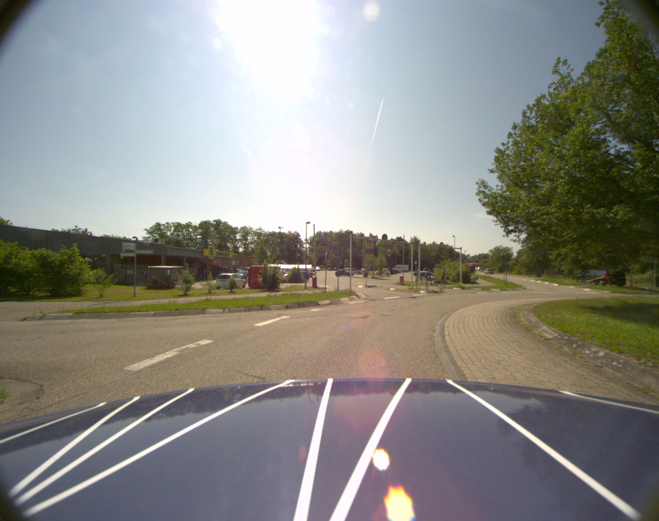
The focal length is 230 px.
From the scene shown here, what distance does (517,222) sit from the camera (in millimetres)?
9916

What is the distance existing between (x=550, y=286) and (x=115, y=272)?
50.1 meters

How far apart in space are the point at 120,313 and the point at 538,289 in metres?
31.6

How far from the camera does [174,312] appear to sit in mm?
8270

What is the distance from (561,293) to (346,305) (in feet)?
62.8

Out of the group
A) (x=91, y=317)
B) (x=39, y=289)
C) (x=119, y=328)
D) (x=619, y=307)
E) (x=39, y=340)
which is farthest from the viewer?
(x=39, y=289)

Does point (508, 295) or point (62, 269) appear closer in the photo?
point (62, 269)

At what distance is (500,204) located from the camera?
9.17 metres

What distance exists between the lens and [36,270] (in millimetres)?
14304

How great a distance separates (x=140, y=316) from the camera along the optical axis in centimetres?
792

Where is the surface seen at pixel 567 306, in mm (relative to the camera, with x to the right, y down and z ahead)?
(9378, 1705, 9186)

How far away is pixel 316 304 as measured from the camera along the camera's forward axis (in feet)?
35.5

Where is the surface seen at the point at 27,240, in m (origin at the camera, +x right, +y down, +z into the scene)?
(-33.68, -2.55, 25.68)

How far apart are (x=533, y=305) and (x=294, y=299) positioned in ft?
38.3

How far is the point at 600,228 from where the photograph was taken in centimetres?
581

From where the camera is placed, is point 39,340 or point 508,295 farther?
point 508,295

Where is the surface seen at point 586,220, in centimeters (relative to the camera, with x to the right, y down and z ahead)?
(692, -114, 626)

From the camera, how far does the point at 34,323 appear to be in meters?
7.21

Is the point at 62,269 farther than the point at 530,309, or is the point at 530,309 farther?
the point at 62,269

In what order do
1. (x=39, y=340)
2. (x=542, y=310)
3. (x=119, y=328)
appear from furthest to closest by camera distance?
(x=542, y=310) > (x=119, y=328) > (x=39, y=340)

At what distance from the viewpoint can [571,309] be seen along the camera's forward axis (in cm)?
863

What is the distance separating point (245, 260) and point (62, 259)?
61.0m

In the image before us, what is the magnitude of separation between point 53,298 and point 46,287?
742 mm
